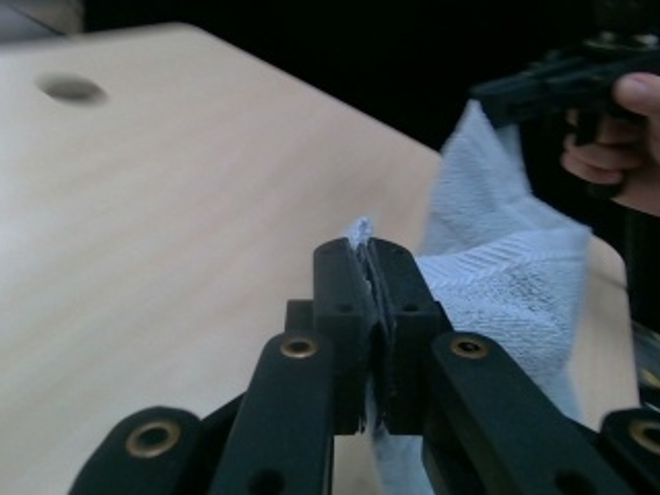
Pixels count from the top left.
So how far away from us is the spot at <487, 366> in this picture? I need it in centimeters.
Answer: About 6.8 cm.
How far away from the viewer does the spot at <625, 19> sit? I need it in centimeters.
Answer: The spot at <625, 19> sits about 30.3 cm away.
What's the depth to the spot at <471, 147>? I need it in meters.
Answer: Around 0.249 m.
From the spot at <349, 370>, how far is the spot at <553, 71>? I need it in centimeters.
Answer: Estimated: 28.0 cm.
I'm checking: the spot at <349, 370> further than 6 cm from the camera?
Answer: yep
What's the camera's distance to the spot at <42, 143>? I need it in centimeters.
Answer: Its depth is about 31.1 cm.
